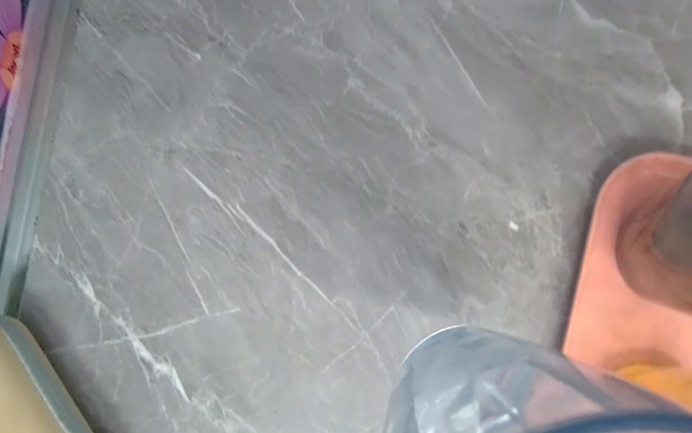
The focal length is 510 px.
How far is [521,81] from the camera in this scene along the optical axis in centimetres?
31.1

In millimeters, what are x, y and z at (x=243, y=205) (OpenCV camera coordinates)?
(-64, -5, 328)

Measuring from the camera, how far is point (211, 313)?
0.322 metres

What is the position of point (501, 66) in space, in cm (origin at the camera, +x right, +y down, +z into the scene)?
(9.5, -8.3, 31.4)

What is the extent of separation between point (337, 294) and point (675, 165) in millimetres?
208

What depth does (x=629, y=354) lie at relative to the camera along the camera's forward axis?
0.280 metres

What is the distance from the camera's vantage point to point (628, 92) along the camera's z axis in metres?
0.301

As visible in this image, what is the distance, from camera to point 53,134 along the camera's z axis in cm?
35.1

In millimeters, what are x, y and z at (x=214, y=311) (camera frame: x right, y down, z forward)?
(-82, 58, 322)

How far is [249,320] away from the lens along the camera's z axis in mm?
319

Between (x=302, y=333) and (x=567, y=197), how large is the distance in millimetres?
179

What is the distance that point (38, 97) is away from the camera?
1.183ft

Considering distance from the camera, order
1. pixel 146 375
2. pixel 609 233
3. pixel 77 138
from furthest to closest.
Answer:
pixel 77 138, pixel 146 375, pixel 609 233

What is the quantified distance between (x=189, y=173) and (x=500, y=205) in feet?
0.639

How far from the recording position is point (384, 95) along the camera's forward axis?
32.3 cm

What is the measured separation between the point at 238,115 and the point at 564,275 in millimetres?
222

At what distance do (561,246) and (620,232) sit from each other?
3.4 cm

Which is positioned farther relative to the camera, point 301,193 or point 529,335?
point 301,193

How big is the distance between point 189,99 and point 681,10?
0.303 meters

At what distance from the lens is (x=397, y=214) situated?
1.027 ft

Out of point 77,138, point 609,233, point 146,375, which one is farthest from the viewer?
point 77,138

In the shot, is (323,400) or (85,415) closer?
(323,400)
